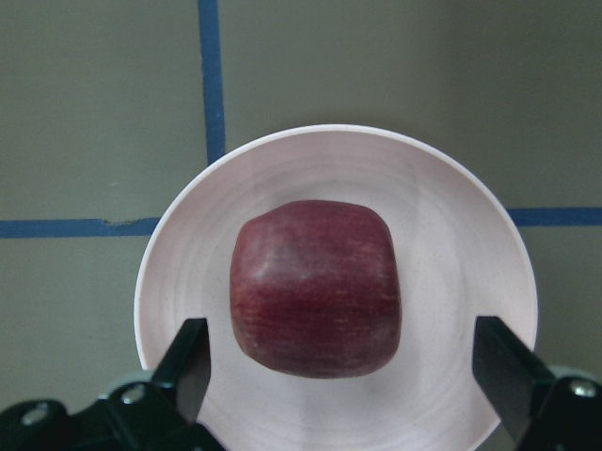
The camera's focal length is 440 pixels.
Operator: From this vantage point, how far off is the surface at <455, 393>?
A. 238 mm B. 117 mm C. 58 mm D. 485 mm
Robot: A
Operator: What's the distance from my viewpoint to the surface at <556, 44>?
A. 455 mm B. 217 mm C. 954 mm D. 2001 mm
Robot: B
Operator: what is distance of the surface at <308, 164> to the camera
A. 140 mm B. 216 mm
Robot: B
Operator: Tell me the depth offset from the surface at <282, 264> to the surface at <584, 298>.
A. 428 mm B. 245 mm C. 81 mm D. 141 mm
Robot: C
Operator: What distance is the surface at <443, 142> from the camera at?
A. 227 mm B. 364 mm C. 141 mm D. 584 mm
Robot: A
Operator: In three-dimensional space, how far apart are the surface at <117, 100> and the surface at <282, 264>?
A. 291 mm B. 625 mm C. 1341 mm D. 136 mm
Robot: D
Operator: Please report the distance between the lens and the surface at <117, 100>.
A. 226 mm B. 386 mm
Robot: A
